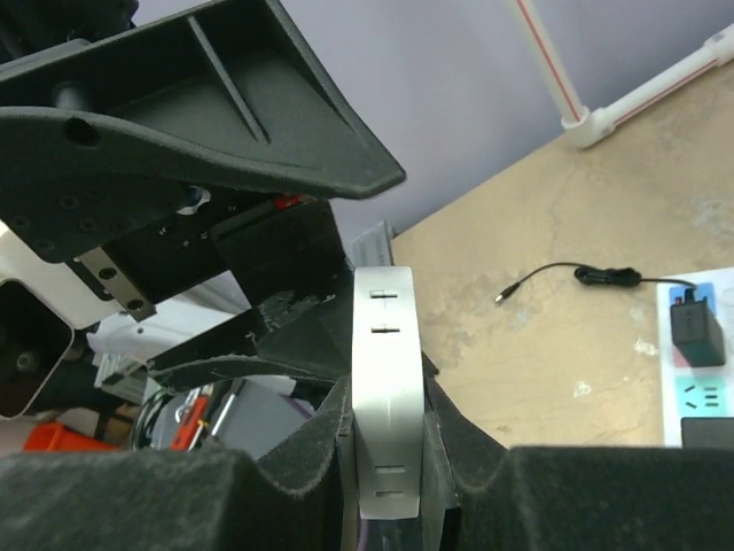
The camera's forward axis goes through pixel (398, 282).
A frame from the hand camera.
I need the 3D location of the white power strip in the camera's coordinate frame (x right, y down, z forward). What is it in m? (0.252, 0.084, 0.381)
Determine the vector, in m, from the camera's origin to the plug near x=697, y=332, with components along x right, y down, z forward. (0.223, 0.037, 0.368)
